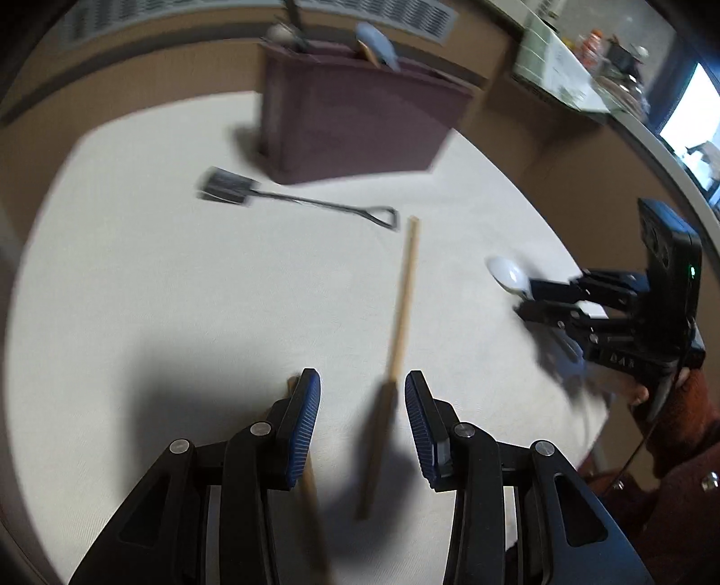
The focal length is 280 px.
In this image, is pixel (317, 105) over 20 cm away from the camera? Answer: no
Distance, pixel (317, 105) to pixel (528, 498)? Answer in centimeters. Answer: 21.8 cm
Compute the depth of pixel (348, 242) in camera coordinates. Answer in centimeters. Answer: 18.3 cm
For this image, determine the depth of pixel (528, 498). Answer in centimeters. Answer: 5.3 cm
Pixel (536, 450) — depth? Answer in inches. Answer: 2.4 in
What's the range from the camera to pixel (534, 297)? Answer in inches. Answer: 8.4 in
